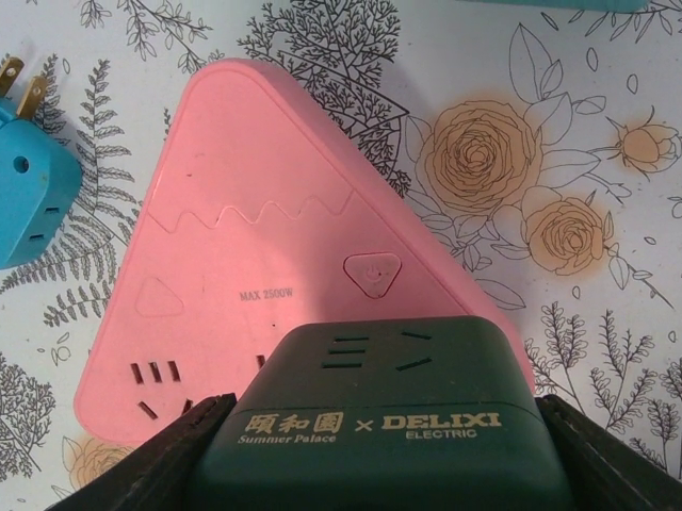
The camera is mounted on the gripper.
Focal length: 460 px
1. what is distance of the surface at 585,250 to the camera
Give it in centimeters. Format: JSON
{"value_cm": 15.5}
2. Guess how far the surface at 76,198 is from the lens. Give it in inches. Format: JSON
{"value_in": 7.2}
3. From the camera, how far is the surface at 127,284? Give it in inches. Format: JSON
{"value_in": 5.7}
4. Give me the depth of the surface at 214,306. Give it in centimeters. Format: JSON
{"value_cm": 14.1}
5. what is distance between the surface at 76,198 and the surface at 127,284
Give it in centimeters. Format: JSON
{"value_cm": 6.0}
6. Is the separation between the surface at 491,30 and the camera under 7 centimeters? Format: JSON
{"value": false}
